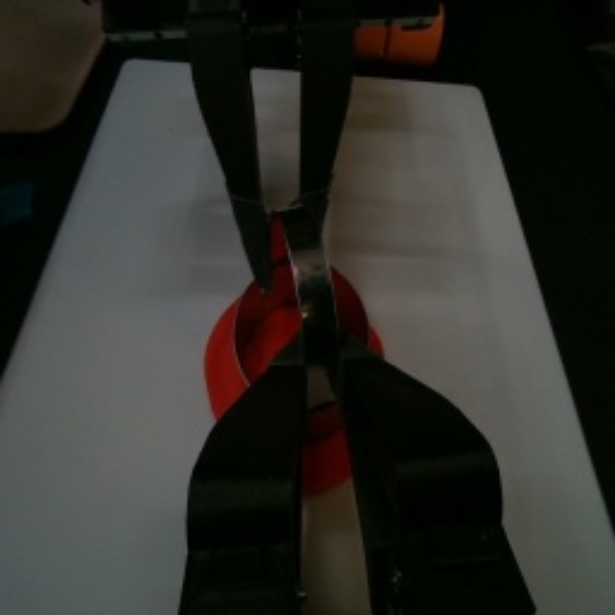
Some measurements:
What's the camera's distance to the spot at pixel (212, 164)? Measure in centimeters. 22.0 centimeters
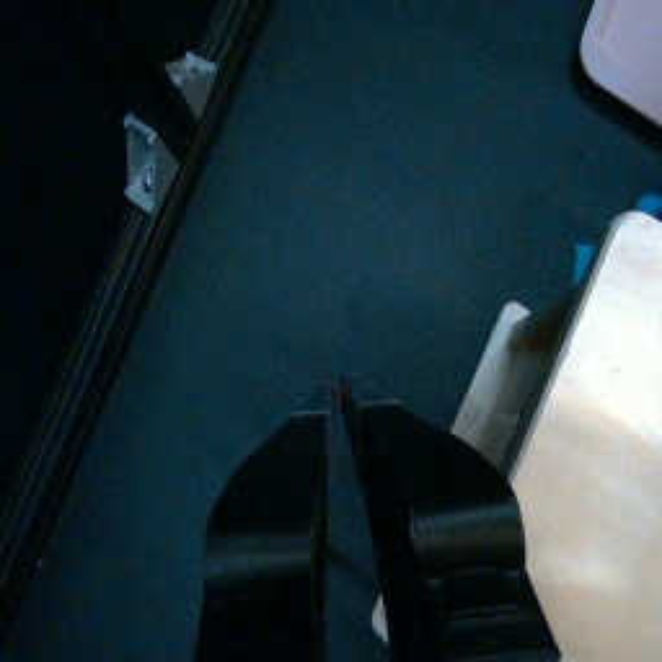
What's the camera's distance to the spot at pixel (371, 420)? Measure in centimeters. 10.8 centimeters
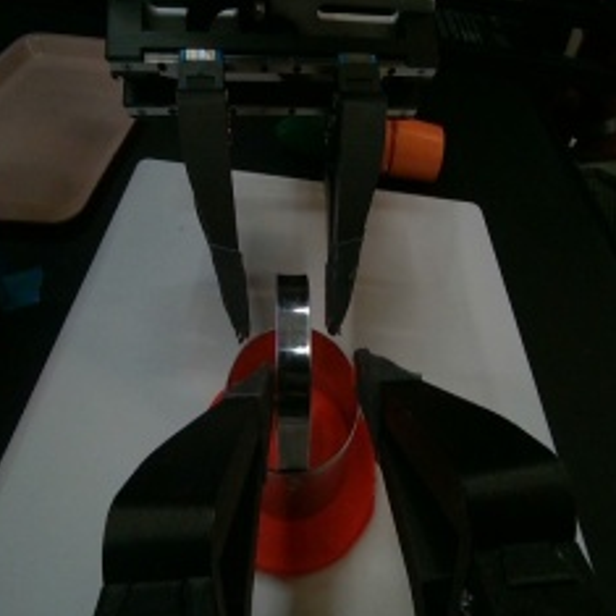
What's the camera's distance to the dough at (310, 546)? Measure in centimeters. 17.7 centimeters
